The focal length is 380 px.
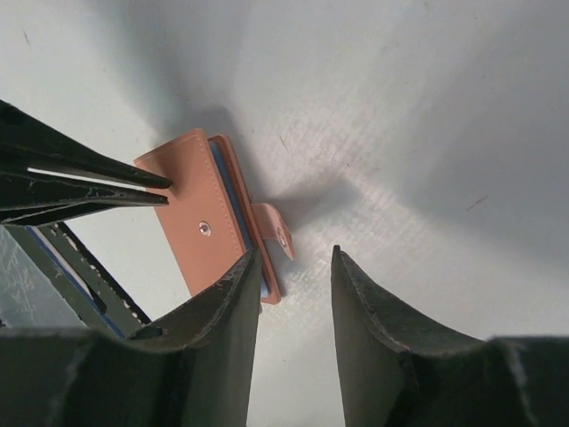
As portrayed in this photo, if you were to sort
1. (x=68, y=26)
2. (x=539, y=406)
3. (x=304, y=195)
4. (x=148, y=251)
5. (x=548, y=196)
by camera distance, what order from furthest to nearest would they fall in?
(x=148, y=251) > (x=68, y=26) > (x=304, y=195) > (x=548, y=196) > (x=539, y=406)

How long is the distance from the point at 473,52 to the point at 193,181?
0.145m

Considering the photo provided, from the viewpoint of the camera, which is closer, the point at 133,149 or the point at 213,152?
the point at 213,152

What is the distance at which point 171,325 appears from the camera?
7.8 cm

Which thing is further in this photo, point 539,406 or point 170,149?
point 170,149

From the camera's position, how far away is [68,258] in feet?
1.378

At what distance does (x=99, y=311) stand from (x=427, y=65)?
0.416m

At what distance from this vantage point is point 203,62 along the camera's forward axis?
0.196 m

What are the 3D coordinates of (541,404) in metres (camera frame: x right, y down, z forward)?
(0.020, 0.015, 0.029)

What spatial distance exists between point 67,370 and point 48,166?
0.180 meters

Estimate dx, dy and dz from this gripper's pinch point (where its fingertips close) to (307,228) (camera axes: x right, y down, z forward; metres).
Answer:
(0.008, -0.009, 0.049)

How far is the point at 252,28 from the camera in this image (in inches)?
6.72

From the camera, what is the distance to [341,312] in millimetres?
111

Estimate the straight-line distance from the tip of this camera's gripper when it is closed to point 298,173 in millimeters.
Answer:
53

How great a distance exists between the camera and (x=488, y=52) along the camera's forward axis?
4.75 inches

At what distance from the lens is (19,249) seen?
50.5cm

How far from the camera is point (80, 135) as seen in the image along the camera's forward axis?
0.302 metres

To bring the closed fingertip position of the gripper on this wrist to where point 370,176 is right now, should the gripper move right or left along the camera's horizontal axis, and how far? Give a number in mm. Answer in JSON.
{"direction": "right", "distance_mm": 33}

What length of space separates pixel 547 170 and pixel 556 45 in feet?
0.127

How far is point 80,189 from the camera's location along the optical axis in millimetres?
183

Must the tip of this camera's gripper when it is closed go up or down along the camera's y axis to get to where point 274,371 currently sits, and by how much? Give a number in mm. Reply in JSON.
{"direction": "down", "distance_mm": 95}

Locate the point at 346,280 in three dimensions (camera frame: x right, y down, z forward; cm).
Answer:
(1.7, 1.9, 10.7)

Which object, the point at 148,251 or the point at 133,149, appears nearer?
the point at 133,149

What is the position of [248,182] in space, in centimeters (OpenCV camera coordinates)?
(-1.9, -1.7, 21.1)

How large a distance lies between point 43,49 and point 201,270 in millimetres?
206

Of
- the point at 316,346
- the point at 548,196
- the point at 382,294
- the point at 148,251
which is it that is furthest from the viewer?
the point at 148,251

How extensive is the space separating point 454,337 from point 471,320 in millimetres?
108
